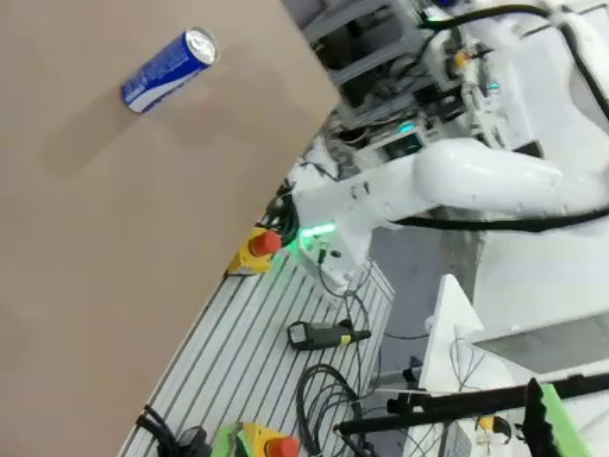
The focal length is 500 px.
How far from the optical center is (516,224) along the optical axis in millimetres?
801

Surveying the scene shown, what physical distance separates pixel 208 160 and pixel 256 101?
182 mm

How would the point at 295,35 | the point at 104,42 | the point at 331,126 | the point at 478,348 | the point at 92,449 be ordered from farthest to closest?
the point at 331,126, the point at 478,348, the point at 295,35, the point at 104,42, the point at 92,449

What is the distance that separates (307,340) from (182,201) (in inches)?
16.08

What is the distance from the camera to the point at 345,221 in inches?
38.74

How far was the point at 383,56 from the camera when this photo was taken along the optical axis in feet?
8.383

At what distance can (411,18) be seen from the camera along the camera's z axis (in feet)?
7.506

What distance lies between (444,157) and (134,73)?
49.4 cm

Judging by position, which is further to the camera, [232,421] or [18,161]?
[232,421]

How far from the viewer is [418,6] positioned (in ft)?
7.727

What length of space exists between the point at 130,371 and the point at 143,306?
0.245 feet

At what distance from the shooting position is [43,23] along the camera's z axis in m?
0.522

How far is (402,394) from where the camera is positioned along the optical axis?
107.9 centimetres

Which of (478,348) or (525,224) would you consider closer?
(525,224)

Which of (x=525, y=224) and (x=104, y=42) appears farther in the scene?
(x=525, y=224)

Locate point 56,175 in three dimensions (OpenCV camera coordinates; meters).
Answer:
(-0.267, -0.062, 0.500)

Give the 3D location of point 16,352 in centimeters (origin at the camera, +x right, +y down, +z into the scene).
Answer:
(-27.3, 10.7, 41.1)

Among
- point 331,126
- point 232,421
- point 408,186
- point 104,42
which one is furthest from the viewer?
point 331,126

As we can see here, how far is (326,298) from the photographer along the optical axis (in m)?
1.063

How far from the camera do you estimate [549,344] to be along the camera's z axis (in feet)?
3.472

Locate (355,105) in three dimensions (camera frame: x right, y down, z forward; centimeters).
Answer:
(31.2, -78.9, 315.5)

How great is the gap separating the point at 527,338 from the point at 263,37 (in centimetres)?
86.0

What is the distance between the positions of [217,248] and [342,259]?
0.443 meters
